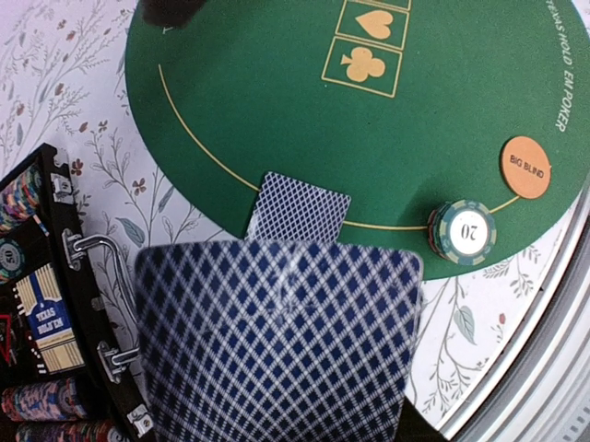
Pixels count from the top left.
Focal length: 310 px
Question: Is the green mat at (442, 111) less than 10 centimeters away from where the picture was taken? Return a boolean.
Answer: false

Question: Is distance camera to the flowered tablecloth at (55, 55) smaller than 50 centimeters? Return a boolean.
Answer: true

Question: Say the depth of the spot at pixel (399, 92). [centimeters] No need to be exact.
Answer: 21 centimeters

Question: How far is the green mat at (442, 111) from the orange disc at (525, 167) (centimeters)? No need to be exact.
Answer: 8 centimeters

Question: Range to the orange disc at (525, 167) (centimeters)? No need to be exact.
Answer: 19 centimeters

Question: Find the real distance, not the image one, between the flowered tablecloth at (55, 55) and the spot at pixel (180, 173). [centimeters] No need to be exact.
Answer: 25 centimeters

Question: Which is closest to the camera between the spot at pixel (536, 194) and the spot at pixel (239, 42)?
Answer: the spot at pixel (536, 194)

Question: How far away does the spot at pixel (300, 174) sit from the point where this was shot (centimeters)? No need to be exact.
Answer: 22 centimeters

